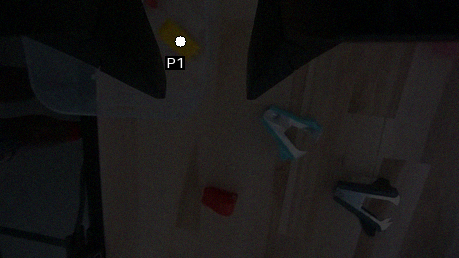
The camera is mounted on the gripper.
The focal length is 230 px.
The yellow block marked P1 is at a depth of 21 cm.
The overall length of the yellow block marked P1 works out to 4 cm.
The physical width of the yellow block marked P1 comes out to 2 cm.
